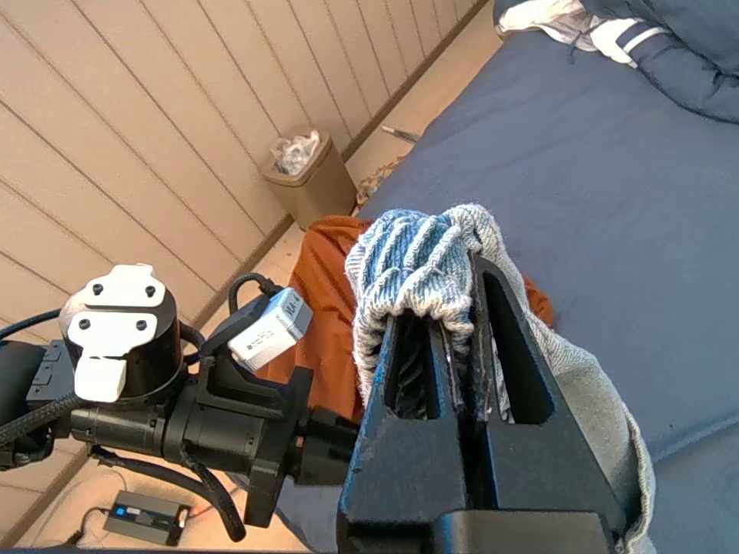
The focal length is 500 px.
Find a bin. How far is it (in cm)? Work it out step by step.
Pixel: (317, 191)
Edges: (278, 198), (344, 166)
Span in pixels = sqrt((344 - 278)**2 + (198 - 166)**2) = 73 px
Physical span ~ 25.4 cm
Distance from the camera = focal length * physical span / span in pixels = 500 * 25.4 / 73 = 174.0 cm
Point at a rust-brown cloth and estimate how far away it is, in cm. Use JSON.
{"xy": [321, 352], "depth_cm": 79.1}
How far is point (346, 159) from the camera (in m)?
2.02
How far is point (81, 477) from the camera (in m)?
1.51
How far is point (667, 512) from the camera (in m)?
0.59
